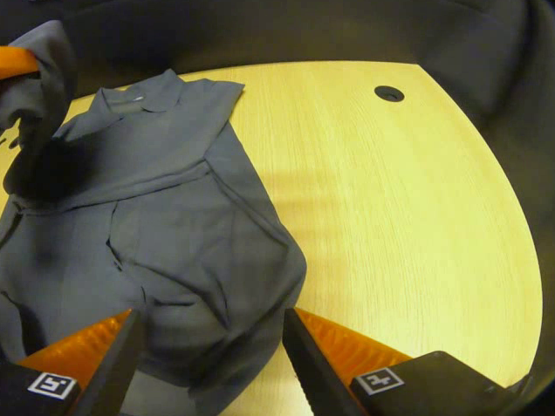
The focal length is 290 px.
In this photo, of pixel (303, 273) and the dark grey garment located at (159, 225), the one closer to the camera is pixel (303, 273).
